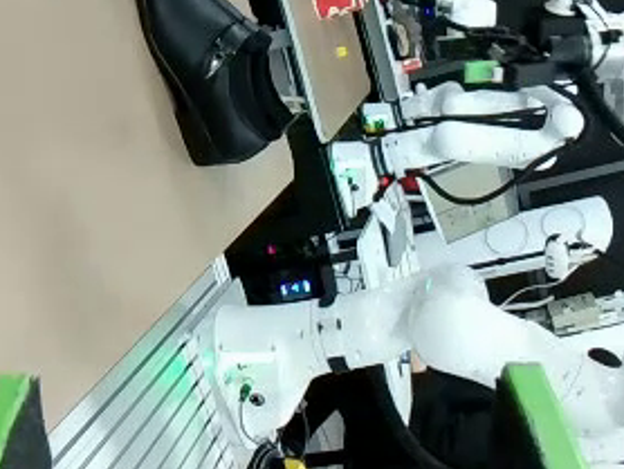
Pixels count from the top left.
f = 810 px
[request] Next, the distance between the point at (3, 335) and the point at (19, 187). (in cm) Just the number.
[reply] 10.9
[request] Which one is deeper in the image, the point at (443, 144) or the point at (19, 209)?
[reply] point at (443, 144)
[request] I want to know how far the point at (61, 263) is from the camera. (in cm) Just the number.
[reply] 57.7
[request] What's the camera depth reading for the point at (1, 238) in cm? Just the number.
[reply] 50.9
